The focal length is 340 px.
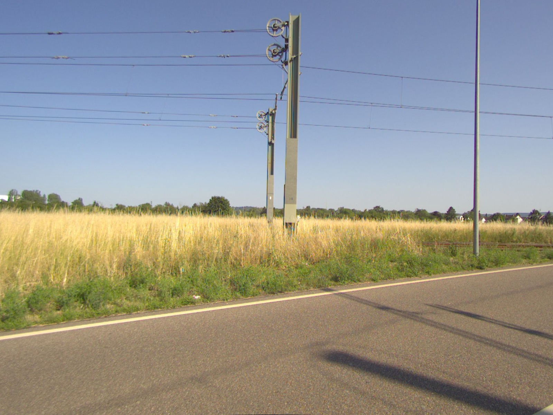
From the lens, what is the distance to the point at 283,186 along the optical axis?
10.5 m

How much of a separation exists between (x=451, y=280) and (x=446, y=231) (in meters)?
13.9

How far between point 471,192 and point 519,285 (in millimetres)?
4237

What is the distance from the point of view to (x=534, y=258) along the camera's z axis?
421 inches

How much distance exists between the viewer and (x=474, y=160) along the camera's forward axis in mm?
10555

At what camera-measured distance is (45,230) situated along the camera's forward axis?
713 cm

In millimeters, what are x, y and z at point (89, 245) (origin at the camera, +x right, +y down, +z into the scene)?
(-3717, 724, 6715)

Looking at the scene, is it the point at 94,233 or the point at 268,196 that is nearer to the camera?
the point at 94,233

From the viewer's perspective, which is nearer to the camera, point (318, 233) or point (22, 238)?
point (22, 238)

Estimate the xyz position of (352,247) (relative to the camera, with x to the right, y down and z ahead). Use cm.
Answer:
(213, 109, 957)

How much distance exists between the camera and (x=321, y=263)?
8.08 metres

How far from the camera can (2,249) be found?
235 inches

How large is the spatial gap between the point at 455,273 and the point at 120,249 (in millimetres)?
7626

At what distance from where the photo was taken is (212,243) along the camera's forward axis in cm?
770

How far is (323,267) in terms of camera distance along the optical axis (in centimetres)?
715

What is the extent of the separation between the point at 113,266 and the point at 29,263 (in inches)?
53.9

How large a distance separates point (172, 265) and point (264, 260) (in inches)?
83.3

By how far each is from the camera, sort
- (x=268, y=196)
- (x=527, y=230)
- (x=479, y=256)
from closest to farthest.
(x=479, y=256) < (x=268, y=196) < (x=527, y=230)

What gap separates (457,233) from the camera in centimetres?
2007

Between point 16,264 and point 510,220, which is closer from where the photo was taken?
point 16,264

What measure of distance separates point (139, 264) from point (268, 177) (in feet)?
43.7

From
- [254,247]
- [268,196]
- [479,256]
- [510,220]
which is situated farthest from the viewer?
[510,220]

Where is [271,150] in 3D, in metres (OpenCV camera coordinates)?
(-0.29, -3.17, 19.70)
